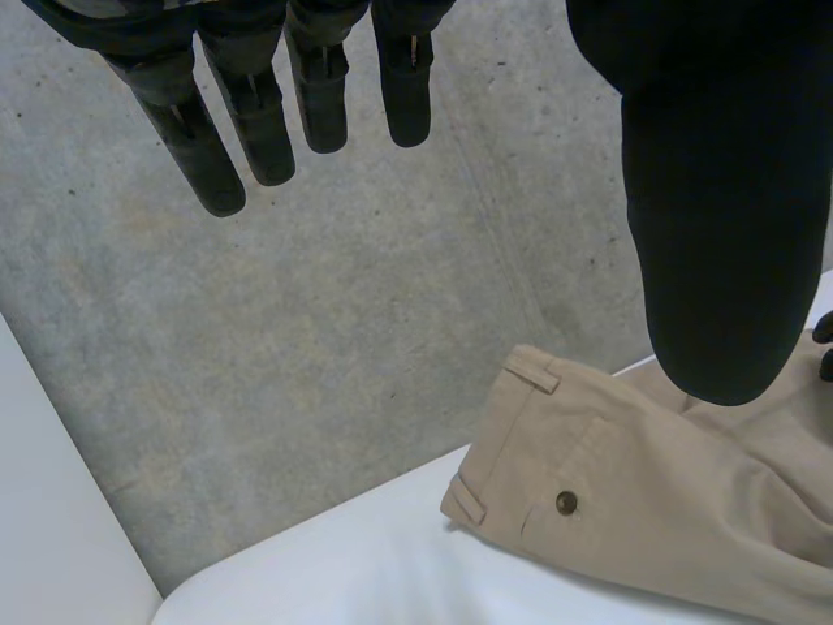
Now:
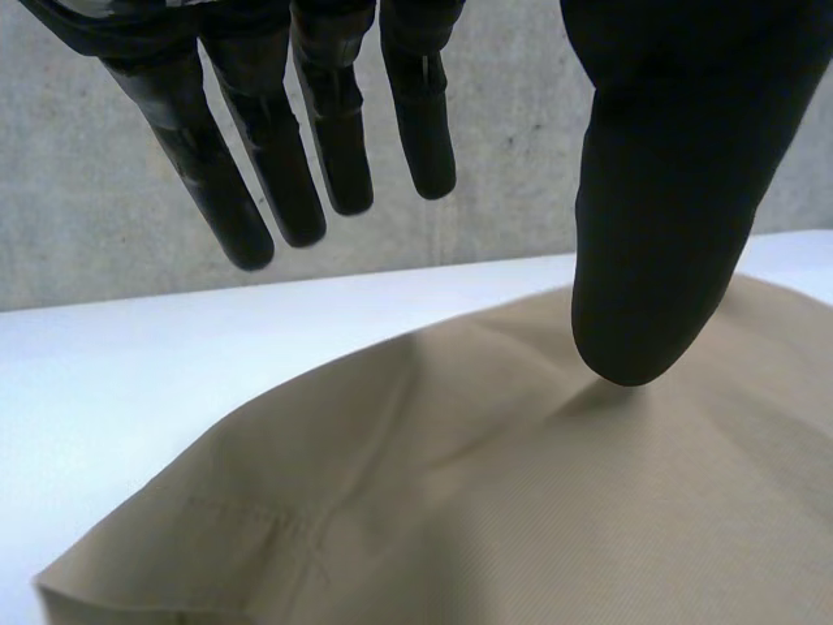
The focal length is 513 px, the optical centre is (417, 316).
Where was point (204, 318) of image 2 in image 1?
[383, 526]
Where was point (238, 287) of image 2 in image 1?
[393, 479]
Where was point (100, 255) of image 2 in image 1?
[275, 490]
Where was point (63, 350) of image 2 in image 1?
[281, 600]
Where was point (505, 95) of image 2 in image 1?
[572, 227]
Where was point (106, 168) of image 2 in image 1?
[262, 416]
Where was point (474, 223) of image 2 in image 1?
[585, 345]
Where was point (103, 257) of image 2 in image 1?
[277, 491]
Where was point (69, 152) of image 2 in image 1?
[232, 414]
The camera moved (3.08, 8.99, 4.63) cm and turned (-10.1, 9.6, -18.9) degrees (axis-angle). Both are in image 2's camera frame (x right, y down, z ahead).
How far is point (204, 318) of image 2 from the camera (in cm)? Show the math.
Match in image 1: (383, 526)
Lens distortion: small
Corrected for the turn = (383, 526) rotated by (10.1, -9.6, 18.9) degrees = (249, 398)
Shift in y = 398 - 318 = 80 px
Pixels from centre = 398 - 316 = 82 px
Depth = (focal length * move down - pixels from centre * move ahead) / shift = (513 * 8.99 - 82 * 4.63) / 80 = (4611.87 - 379.66) / 80 = 4232.21 / 80 = 52.9 cm
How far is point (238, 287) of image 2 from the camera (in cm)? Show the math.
Match in image 1: (393, 479)
Lens distortion: small
Corrected for the turn = (393, 479) rotated by (10.1, -9.6, 18.9) degrees = (272, 358)
Shift in y = 358 - 287 = 71 px
Pixels from centre = 358 - 316 = 42 px
Depth = (focal length * move down - pixels from centre * move ahead) / shift = (513 * 8.99 - 42 * 4.63) / 71 = (4611.87 - 194.46) / 71 = 4417.41 / 71 = 62.2 cm
